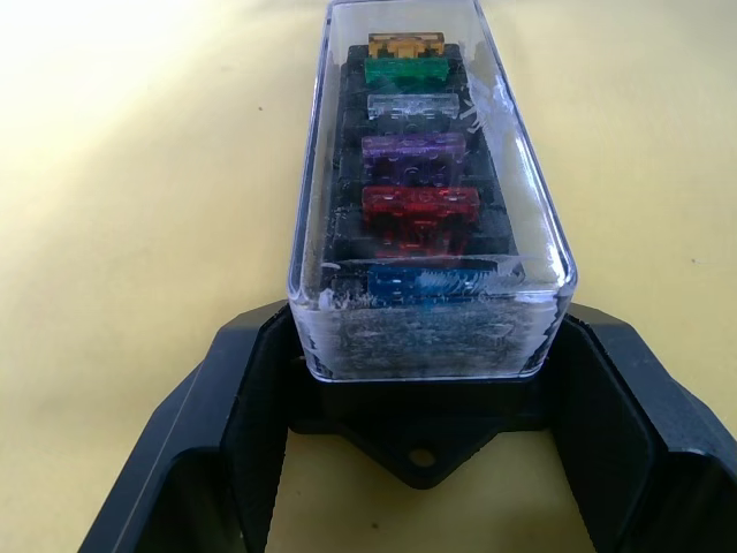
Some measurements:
(1) Find the distance between pixel (267, 315) and the camera. In inches, please. Round it. Return JSON.
Solution: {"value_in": 3}
(2) the depth at pixel (453, 440) (inches)? Round it. Return JSON.
Solution: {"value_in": 3}
(3) Camera distance of pixel (275, 361) (inches)? Round it. Return JSON.
Solution: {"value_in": 3}
(4) Report the depth value at pixel (515, 240). In inches, please. Round it. Return JSON.
Solution: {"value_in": 3}
(5) In three-dimensional space, how far apart are pixel (267, 315) and pixel (202, 409) (inches)? Round it. Return JSON.
Solution: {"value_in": 1}
